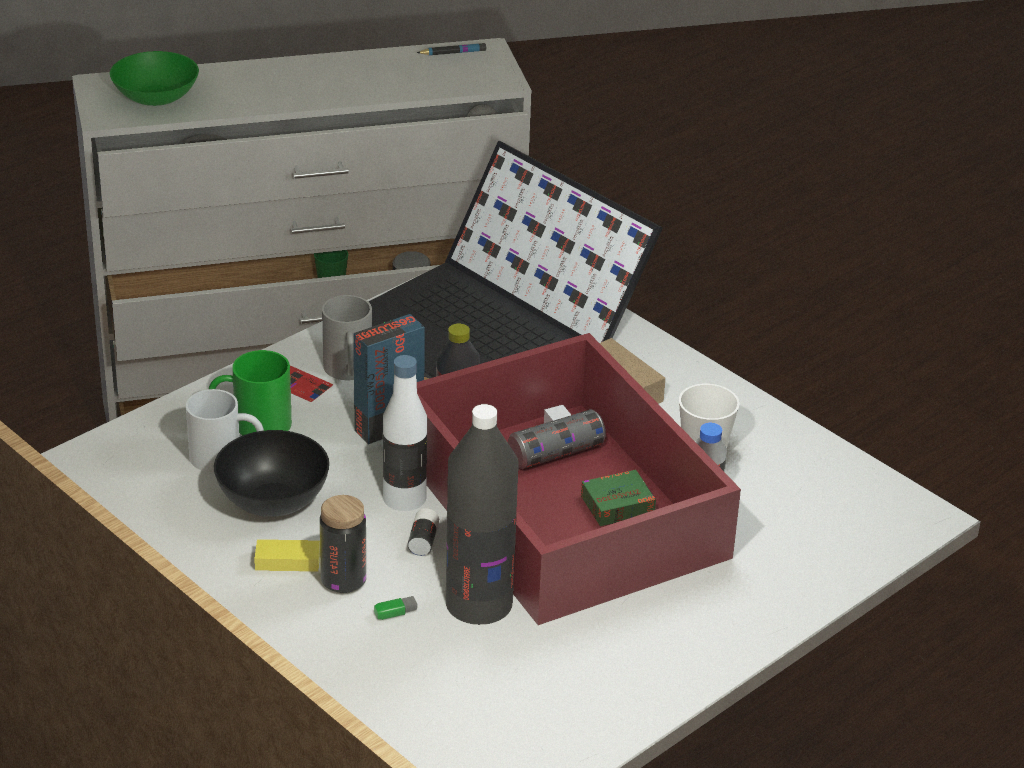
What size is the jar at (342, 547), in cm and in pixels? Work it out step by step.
Real size ≈ 13.1 cm
Edges: (341, 495), (344, 592)
Size in pixels = √((344 - 341)² + (592 - 495)²) = 97 px
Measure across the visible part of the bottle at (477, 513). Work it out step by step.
Real size ≈ 8.5 cm
Edges: (447, 513), (515, 515)
Size in pixels = √((515 - 447)² + (515 - 513)²) = 68 px
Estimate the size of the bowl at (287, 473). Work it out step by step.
Real size ≈ 15.3 cm
Edges: (215, 473), (327, 473)
Size in pixels = 327 - 215 = 112 px
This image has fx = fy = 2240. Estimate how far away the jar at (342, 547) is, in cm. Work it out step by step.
Depth = focal length × real size / size in pixels = 2240 × 13.1 / 97 = 302.5 cm
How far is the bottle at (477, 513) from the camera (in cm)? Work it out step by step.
Depth = focal length × real size / size in pixels = 2240 × 8.5 / 68 = 280.0 cm
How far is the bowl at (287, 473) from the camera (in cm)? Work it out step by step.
Depth = focal length × real size / size in pixels = 2240 × 15.3 / 112 = 306.0 cm
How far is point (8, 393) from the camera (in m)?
4.700
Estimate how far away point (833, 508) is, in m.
3.109
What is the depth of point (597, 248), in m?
3.394
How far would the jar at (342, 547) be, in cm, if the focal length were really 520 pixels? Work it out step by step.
Depth = focal length × real size / size in pixels = 520 × 13.1 / 97 = 70.2 cm
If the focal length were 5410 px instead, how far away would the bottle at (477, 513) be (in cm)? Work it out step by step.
Depth = focal length × real size / size in pixels = 5410 × 8.5 / 68 = 676.2 cm
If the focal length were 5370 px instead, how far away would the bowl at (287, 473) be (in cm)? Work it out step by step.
Depth = focal length × real size / size in pixels = 5370 × 15.3 / 112 = 733.6 cm
